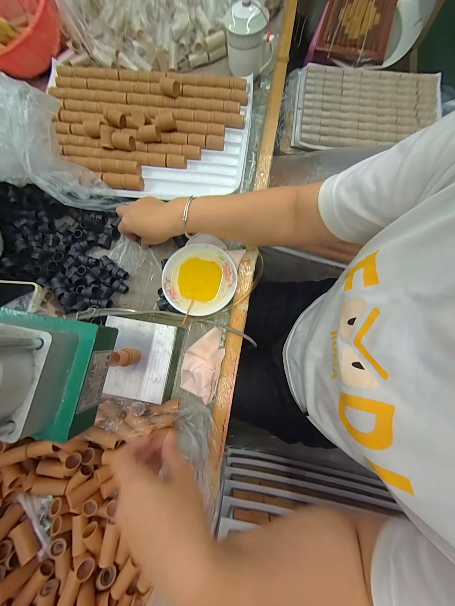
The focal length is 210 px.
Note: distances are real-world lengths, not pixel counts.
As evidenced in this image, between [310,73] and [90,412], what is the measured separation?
1.09 metres

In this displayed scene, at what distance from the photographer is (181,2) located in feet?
1.49

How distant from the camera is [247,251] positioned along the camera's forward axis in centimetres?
40.2

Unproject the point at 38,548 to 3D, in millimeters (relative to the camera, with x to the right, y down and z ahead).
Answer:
(-263, 342, 298)

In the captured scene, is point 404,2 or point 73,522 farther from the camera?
point 404,2

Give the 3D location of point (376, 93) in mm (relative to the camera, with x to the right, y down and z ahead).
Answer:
(482, -677, 693)

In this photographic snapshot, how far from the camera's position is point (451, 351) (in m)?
0.15

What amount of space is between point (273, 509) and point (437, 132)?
1.729 ft

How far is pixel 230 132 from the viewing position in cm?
44.2

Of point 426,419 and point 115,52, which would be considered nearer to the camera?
point 426,419

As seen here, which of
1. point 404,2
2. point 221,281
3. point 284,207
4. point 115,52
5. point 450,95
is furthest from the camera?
point 404,2

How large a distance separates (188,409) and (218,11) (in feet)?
2.74

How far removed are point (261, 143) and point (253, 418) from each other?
0.58 metres

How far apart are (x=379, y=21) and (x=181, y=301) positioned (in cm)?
135.7

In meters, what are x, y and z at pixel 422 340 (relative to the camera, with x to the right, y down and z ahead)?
(0.157, 0.031, 0.172)

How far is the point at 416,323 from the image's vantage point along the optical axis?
0.18 meters

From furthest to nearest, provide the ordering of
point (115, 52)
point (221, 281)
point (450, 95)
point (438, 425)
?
point (450, 95) → point (115, 52) → point (221, 281) → point (438, 425)

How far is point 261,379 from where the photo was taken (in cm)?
45.1

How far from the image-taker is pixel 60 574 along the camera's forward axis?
0.990ft

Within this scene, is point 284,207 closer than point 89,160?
Yes

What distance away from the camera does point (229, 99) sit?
443 mm

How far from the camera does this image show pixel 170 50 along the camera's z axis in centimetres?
48.7

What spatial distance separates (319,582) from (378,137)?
0.98m
